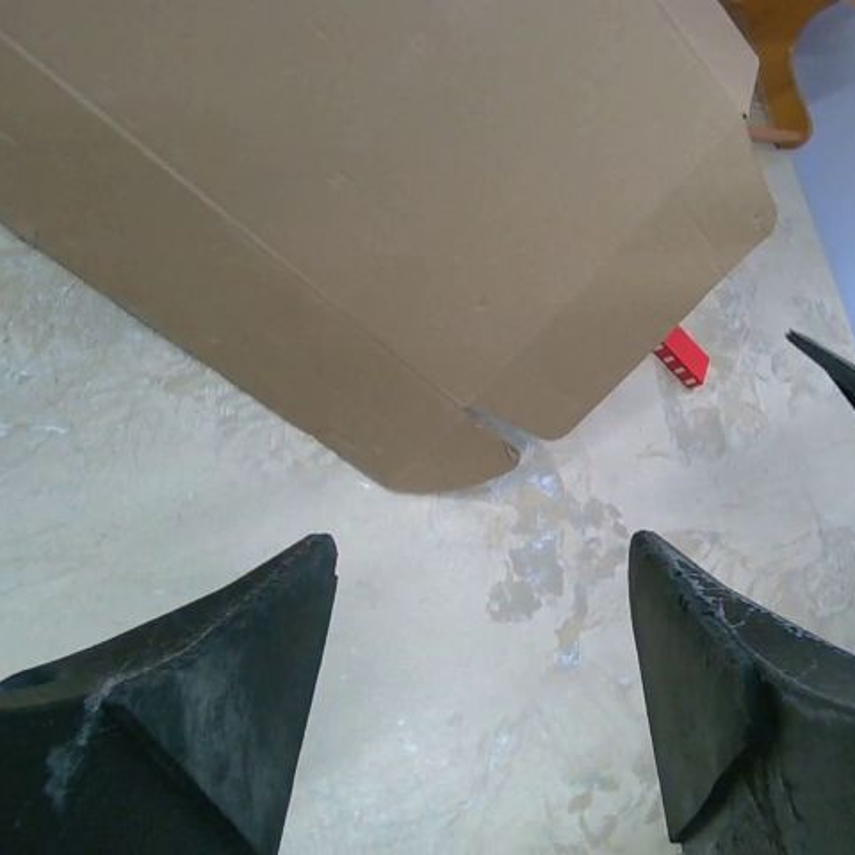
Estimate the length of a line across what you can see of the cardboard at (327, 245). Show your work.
Real size ≈ 31.3 cm
Edges: (36, 245), (752, 245)
Size in the image = 752 − 36 = 716 px
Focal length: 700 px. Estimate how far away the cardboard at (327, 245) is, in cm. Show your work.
Distance = focal length × real size ÷ size in the image = 700 × 31.3 ÷ 716 = 30.6 cm
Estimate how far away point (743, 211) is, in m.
0.324
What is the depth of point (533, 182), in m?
0.293
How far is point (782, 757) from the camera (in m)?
0.066
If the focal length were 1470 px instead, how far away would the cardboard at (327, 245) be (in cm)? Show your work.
Distance = focal length × real size ÷ size in the image = 1470 × 31.3 ÷ 716 = 64.3 cm
